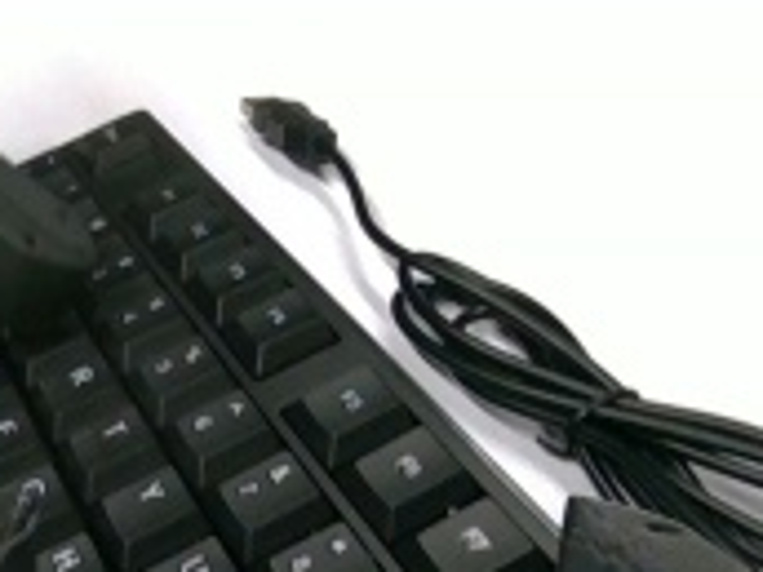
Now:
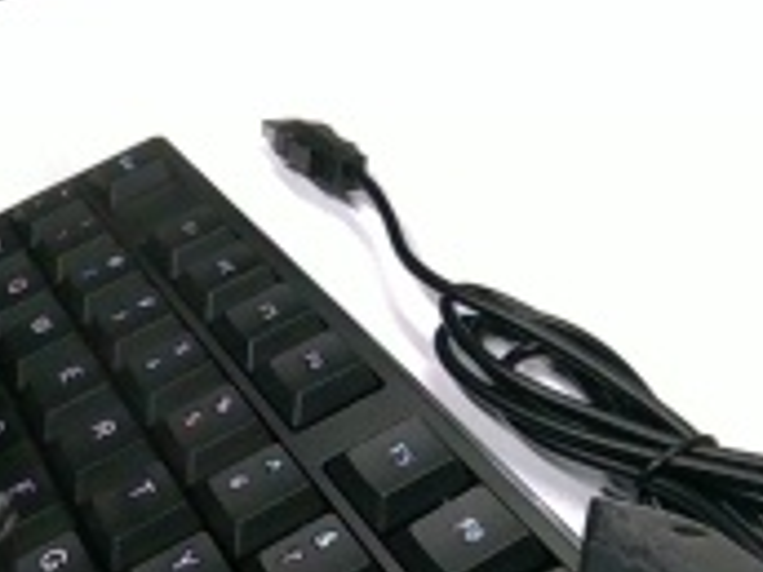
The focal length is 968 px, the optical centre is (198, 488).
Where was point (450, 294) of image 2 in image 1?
[408, 261]
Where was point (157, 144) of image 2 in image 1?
[140, 117]
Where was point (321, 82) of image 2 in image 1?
[299, 62]
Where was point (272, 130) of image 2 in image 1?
[250, 107]
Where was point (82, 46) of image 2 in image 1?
[71, 22]
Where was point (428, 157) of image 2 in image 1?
[396, 135]
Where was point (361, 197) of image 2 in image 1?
[330, 170]
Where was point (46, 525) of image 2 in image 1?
[26, 461]
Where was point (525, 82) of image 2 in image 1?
[491, 66]
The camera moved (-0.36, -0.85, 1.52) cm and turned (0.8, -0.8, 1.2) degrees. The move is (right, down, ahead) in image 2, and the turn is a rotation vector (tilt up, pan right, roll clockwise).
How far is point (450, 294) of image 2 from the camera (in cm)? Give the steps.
Match in image 1: (408, 261)
Lens distortion: small
Corrected for the turn = (408, 261) rotated by (-0.8, 0.8, -1.2) degrees = (417, 270)
Disparity in x = 417 − 450 = -33 px
Pixels from centre = 417 − 198 = 219 px
Depth = (focal length × move right − pixels from centre × move ahead) ÷ disparity = (968 × (-0.36) − 219 × 1.52) ÷ (-33) = (-348.48 − 332.88) ÷ (-33) = -681.36 ÷ (-33) = 20.6 cm
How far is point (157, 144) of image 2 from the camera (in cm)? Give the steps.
Match in image 1: (140, 117)
Lens distortion: small
Corrected for the turn = (140, 117) rotated by (-0.8, 0.8, -1.2) degrees = (146, 134)
Disparity in x = 146 − 157 = -11 px
Pixels from centre = 146 − 198 = -52 px
Depth = (focal length × move right − pixels from centre × move ahead) ÷ disparity = (968 × (-0.36) − (-52) × 1.52) ÷ (-11) = (-348.48 − (-79.04)) ÷ (-11) = -269.44 ÷ (-11) = 24.5 cm
